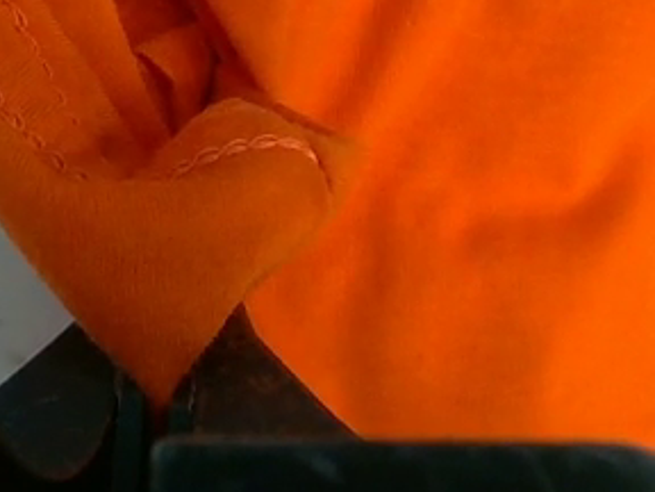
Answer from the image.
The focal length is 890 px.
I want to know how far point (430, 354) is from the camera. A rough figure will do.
18 centimeters.

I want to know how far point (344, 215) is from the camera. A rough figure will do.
17 centimeters.

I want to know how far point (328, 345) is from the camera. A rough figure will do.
17 centimeters.

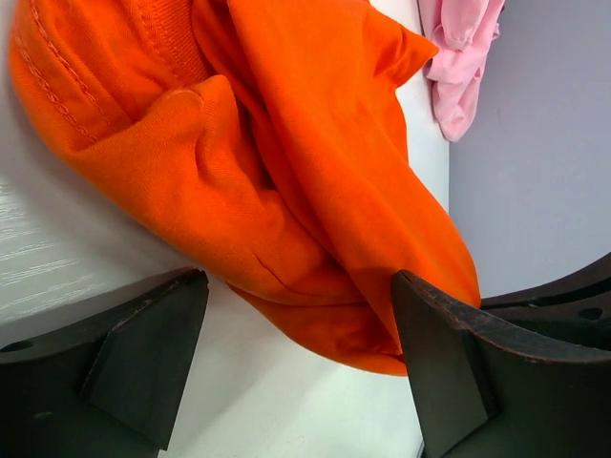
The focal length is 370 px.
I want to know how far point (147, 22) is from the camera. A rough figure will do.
10 centimeters.

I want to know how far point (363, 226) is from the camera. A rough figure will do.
14 centimeters.

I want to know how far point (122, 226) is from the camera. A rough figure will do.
12 centimeters.

